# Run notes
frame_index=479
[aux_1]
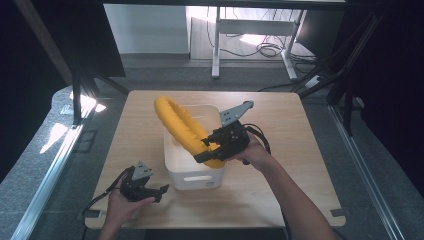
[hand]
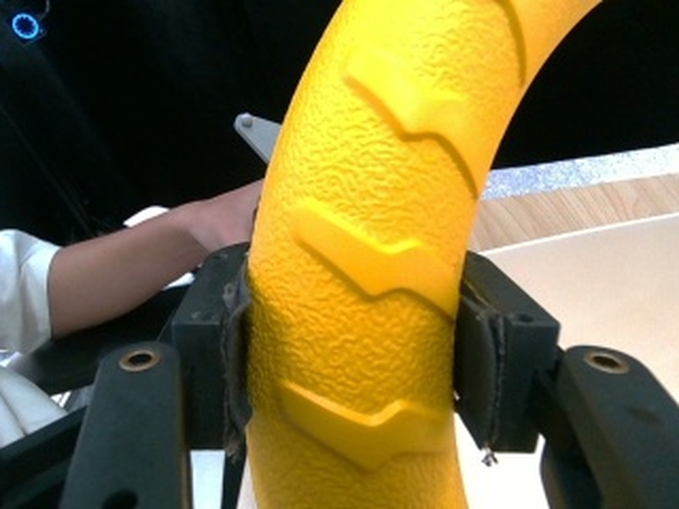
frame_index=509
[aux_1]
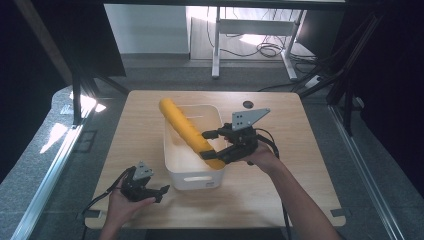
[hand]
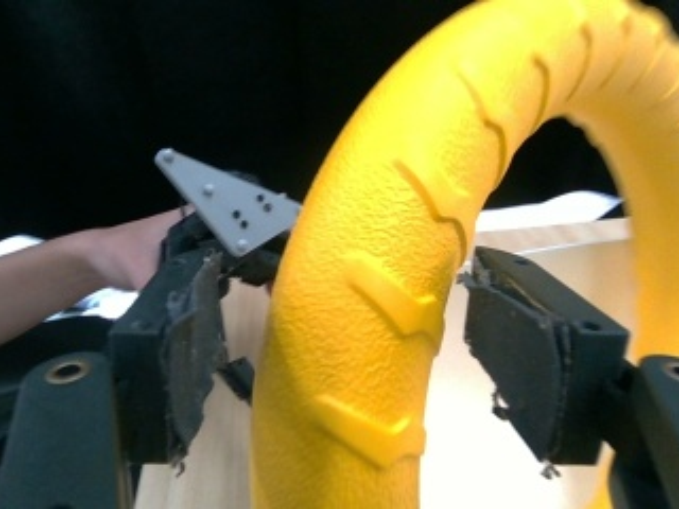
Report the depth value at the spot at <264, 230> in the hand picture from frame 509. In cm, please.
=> 26.7 centimetres
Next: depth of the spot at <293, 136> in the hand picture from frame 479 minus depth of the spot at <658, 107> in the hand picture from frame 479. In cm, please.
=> -102.3 centimetres
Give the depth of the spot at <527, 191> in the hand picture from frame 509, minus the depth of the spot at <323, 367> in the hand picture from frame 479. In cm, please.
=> 129.1 centimetres
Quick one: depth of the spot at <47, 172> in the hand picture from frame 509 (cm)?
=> 114.0 centimetres
